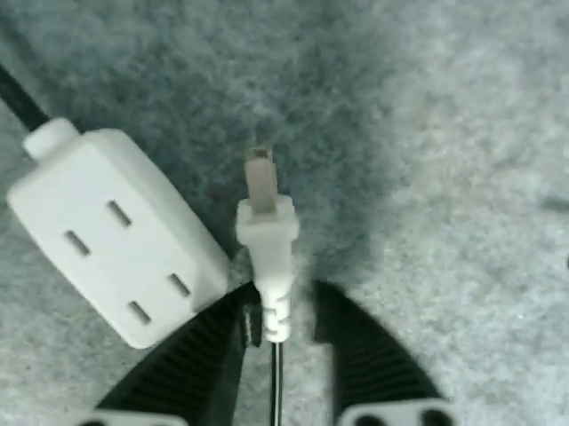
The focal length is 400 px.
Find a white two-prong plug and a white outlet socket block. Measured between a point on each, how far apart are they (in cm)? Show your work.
White two-prong plug: pixel (268, 234), depth ≈ 8.5 cm
White outlet socket block: pixel (116, 234), depth ≈ 9.1 cm
Gap in the image plane ≈ 3.5 cm
Depth gap = 9.1 - 8.5 = 0.6 cm
Total distance = √(gap in the image plane² + depth gap²) = √(3.5² + 0.6²) = 3.6 cm
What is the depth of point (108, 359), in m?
0.118
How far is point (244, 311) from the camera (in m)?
0.105
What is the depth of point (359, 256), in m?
0.113
